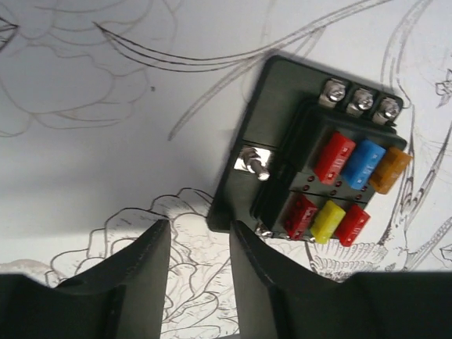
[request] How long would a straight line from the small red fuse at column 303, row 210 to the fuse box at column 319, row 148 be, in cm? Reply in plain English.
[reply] The distance from the small red fuse at column 303, row 210 to the fuse box at column 319, row 148 is 2.7 cm.
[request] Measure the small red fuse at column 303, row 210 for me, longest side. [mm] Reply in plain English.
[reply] The true length of the small red fuse at column 303, row 210, not its pixel size, is 18 mm.
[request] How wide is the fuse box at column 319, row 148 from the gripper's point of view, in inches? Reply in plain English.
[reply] The span of the fuse box at column 319, row 148 from edge to edge is 2.7 in.
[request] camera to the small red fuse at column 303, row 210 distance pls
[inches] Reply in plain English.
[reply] The small red fuse at column 303, row 210 sits 5.1 in from the camera.
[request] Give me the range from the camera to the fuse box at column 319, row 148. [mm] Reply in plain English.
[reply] From where the picture was taken, the fuse box at column 319, row 148 is about 121 mm away.
